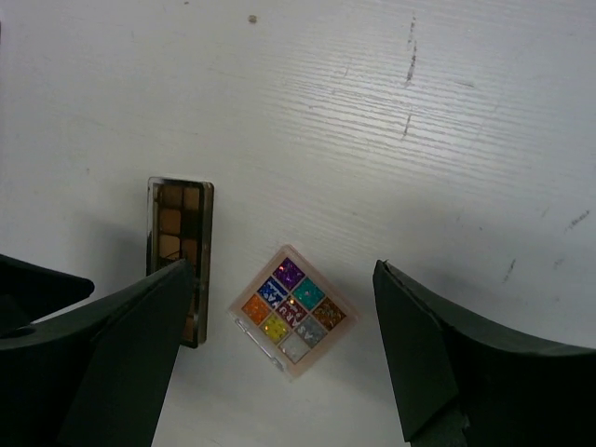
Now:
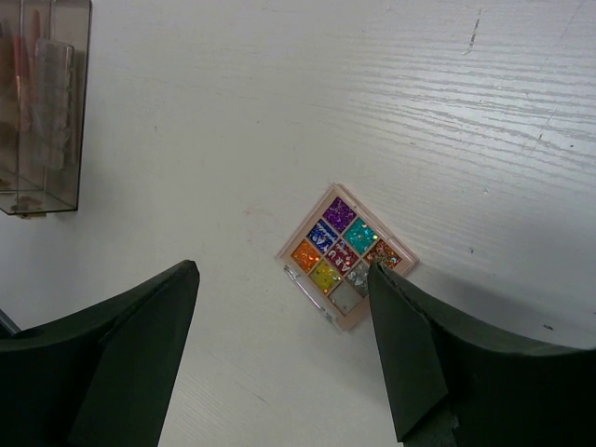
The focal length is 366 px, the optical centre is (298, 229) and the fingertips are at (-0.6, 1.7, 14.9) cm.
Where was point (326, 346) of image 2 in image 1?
[277, 391]
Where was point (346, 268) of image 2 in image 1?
[296, 323]
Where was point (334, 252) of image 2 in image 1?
[285, 309]
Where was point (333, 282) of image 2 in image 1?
[283, 334]
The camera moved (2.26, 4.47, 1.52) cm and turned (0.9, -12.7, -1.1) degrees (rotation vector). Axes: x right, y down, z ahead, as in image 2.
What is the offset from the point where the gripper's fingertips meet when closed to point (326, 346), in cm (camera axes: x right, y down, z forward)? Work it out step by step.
Match in image 1: (277, 391)
Lens distortion: small
Without the rotation = (277, 391) rotated by (-0.9, 12.7, 1.1) degrees = (356, 400)
Disparity in y = 400 - 346 = 54 px
Pixels from centre = 400 - 229 = 171 px
Depth = (focal length · move down - pixels from centre · move ahead) / disparity = (366 · 4.47 - 171 · 1.52) / 54 = (1636.02 - 259.92) / 54 = 1376.1 / 54 = 25.5 cm
Right of the camera = (x - centre x) · depth / focal length = (326 - 298) · 25.5 / 366 = 2.0 cm
Down from the camera = (y - centre y) · depth / focal length = (346 - 229) · 25.5 / 366 = 8.2 cm
From the fingertips = (right, down, depth) - fingertips = (2.0, 8.2, 25.5) - (-0.6, 1.7, 14.9) = (2.6, 6.5, 10.6) cm
Between the fingers? no
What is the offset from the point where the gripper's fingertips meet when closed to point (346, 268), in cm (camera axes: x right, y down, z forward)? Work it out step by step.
Match in image 1: (296, 323)
Lens distortion: small
Without the rotation = (296, 323) rotated by (-0.9, 12.7, 1.1) degrees = (377, 332)
Disparity in y = 332 - 268 = 64 px
Pixels from centre = 332 - 229 = 103 px
Depth = (focal length · move down - pixels from centre · move ahead) / disparity = (366 · 4.47 - 103 · 1.52) / 64 = (1636.02 - 156.56) / 64 = 1479.46 / 64 = 23.1 cm
Right of the camera = (x - centre x) · depth / focal length = (346 - 298) · 23.1 / 366 = 3.0 cm
Down from the camera = (y - centre y) · depth / focal length = (268 - 229) · 23.1 / 366 = 2.5 cm
From the fingertips = (right, down, depth) - fingertips = (3.0, 2.5, 23.1) - (-0.6, 1.7, 14.9) = (3.6, 0.8, 8.2) cm
Between the fingers? no
